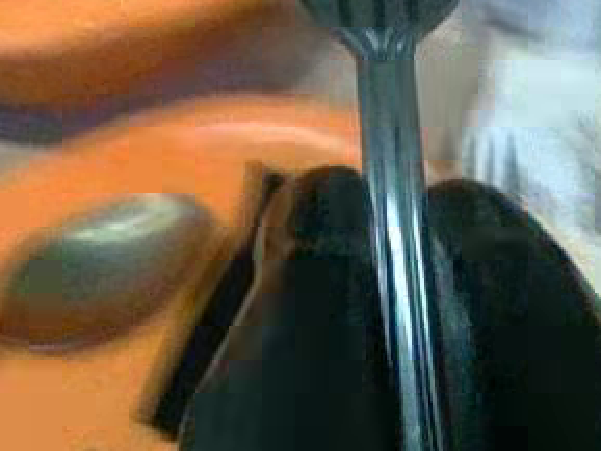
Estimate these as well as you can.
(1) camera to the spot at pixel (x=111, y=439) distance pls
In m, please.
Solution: Depth: 0.190m.
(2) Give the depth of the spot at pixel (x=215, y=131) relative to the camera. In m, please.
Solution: 0.253m or so.
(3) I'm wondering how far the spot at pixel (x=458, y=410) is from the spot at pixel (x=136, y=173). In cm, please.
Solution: Around 18.6cm.
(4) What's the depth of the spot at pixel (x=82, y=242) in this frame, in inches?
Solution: That's 8.8in.
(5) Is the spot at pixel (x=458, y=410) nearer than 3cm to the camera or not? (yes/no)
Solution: No.
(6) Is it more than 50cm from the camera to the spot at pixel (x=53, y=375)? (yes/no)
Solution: No.
